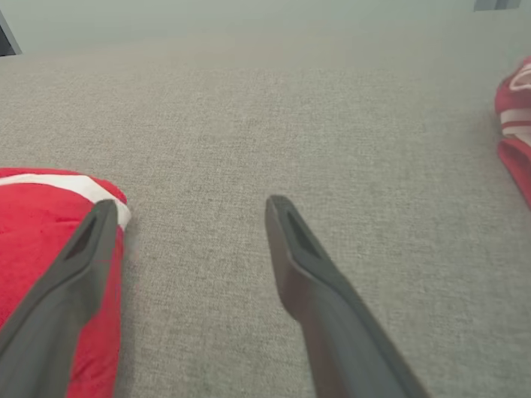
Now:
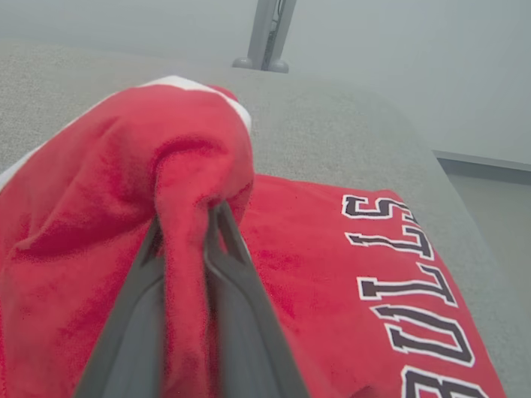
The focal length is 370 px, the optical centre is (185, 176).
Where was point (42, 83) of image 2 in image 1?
[284, 45]
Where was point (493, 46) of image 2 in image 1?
out of view
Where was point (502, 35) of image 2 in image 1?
out of view
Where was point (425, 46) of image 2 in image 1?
out of view
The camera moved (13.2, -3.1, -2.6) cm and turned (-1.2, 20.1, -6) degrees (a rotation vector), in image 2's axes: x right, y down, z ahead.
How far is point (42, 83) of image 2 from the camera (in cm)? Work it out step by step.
Same point in image 1: (284, 45)
Lens distortion: small
With the camera's turn undone = (284, 45) rotated by (1.2, -20.1, 6) degrees = (165, 45)
Parallax in x = 165 - 42 = 123 px
Pixels from centre = 165 - 185 = -20 px
Depth = (focal length × move right - pixels from centre × move ahead) / parallax = (370 × 13.2 - (-20) × (-2.6)) / 123 = (4884 - 52) / 123 = 4832 / 123 = 39.3 cm
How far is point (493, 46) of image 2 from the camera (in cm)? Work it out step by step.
Same point in image 1: out of view, so can't triangulate
Depth ≈ 63.7 cm
